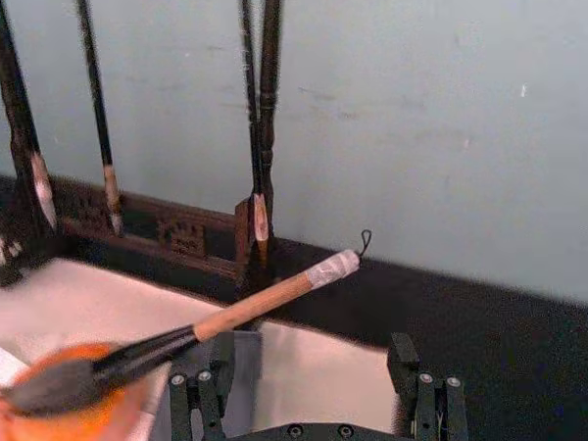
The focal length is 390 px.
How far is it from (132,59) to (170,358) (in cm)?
37.3

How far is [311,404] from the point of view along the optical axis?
28.5 centimetres

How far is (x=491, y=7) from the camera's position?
0.330 metres

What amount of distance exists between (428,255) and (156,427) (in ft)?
1.104

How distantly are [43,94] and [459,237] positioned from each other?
1.885ft

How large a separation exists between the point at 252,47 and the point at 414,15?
191mm

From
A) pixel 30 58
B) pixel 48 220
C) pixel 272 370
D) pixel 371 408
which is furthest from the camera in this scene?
pixel 30 58

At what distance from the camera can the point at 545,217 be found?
0.388 metres

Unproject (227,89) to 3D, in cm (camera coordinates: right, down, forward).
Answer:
(-7.5, -14.9, 44.1)

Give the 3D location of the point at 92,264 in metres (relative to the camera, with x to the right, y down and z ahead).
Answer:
(-0.219, 0.048, 0.418)

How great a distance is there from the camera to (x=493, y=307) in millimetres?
393

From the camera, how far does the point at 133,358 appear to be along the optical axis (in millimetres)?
251

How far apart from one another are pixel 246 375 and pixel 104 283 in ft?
0.721

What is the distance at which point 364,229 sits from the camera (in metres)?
0.460

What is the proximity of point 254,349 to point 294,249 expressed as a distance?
0.213m

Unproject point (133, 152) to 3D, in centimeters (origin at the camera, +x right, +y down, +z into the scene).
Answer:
(-21.8, -9.3, 52.5)

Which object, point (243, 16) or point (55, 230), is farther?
point (55, 230)

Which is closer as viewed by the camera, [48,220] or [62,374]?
[62,374]

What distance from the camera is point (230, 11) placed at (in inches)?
15.83

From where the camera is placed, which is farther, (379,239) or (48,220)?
(379,239)

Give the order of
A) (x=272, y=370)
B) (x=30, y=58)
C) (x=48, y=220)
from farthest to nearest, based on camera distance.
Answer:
(x=30, y=58)
(x=48, y=220)
(x=272, y=370)

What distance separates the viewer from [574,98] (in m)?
0.338

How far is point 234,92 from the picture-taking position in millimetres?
440
